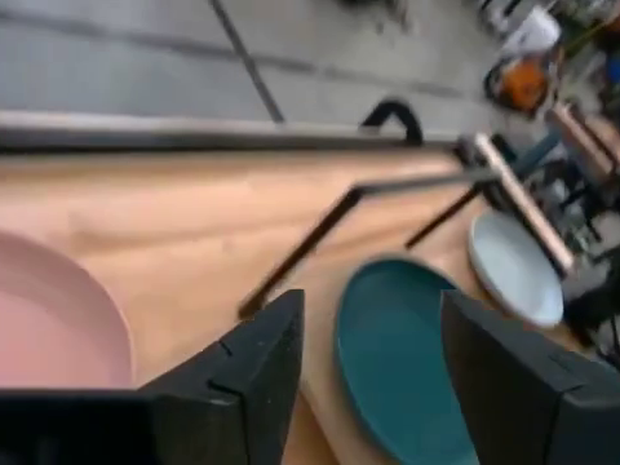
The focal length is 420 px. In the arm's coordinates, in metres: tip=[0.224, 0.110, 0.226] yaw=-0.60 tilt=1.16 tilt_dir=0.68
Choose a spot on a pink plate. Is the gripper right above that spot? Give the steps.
Pink plate: pixel (25, 328)
Spot straight below the gripper: below the image
Gap right in the image ~ -0.104 m
Gap up in the image ~ 0.079 m
Image right, in the arm's axes = (cos(yaw), sin(yaw)) = (cos(-0.60), sin(-0.60)) = (0.825, -0.565)
Image up, in the arm's axes = (-sin(yaw), cos(yaw)) = (0.565, 0.825)
Move = gap right * image right + gap up * image up = -0.104 * (0.825, -0.565) + 0.079 * (0.565, 0.825) = (-0.041, 0.124) m
Target = tip + move = (0.224, 0.110) + (-0.041, 0.124) = (0.183, 0.234) m
Distance to move = sqrt((-0.041)**2 + 0.124**2) = 0.131 m
Lined up (within 0.02 m)? 0.131 >= 0.02, so no
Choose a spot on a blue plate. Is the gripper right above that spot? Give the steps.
Blue plate: pixel (386, 327)
Spot straight below the gripper: below the image
Gap right in the image ~ 0.162 m
Gap up in the image ~ 0.135 m
Image right, in the arm's axes = (cos(yaw), sin(yaw)) = (cos(-0.60), sin(-0.60)) = (0.825, -0.565)
Image up, in the arm's axes = (-sin(yaw), cos(yaw)) = (0.565, 0.825)
Move = gap right * image right + gap up * image up = 0.162 * (0.825, -0.565) + 0.135 * (0.565, 0.825) = (0.210, 0.020) m
Target = tip + move = (0.224, 0.110) + (0.210, 0.020) = (0.434, 0.130) m
Distance to move = sqrt(0.210**2 + 0.020**2) = 0.211 m
Lined up (within 0.02 m)? 0.211 >= 0.02, so no
